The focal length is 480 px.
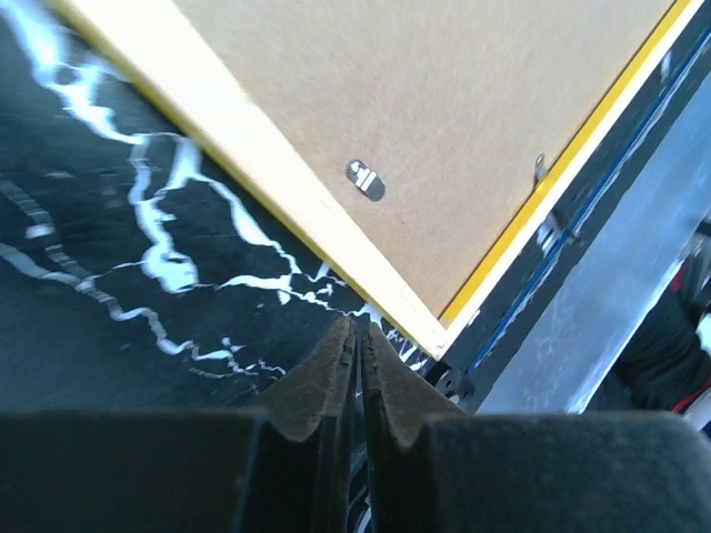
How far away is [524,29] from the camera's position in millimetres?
201

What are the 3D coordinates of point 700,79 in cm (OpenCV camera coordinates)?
(30.3, -16.4, 41.2)

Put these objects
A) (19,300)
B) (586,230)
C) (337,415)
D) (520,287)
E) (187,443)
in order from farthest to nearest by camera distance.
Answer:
1. (586,230)
2. (520,287)
3. (19,300)
4. (337,415)
5. (187,443)

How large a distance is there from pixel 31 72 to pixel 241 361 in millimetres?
118

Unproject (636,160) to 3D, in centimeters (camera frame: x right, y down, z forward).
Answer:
(23.0, -8.7, 38.7)

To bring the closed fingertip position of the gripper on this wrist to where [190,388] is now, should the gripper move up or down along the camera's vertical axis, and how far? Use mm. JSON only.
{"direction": "down", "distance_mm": 25}

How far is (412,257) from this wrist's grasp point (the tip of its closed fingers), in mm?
74

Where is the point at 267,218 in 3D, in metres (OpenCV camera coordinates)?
(-0.030, -0.017, 0.166)

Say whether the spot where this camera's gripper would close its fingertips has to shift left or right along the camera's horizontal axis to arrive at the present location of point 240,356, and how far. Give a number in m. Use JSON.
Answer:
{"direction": "left", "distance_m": 0.045}

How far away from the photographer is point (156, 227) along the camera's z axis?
0.461 ft

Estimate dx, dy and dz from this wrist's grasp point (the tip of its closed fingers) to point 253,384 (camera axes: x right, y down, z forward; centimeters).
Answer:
(-4.2, 3.0, 5.0)

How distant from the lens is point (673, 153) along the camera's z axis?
0.459 meters

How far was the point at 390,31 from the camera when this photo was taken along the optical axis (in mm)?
153

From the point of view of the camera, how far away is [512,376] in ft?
1.392

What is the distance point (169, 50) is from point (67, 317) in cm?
7.9

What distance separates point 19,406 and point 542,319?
0.375m

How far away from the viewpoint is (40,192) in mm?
117

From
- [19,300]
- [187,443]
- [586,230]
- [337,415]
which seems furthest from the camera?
[586,230]

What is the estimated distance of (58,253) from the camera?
0.126 m

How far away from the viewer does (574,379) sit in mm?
611

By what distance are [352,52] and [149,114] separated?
0.205 feet

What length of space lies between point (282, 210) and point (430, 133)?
0.249 feet

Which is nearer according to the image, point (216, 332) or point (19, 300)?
point (19, 300)

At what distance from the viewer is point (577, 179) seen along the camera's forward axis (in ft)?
1.073

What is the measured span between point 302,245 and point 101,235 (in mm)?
72

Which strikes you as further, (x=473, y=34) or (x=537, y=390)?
(x=537, y=390)

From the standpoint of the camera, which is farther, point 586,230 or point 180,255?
point 586,230
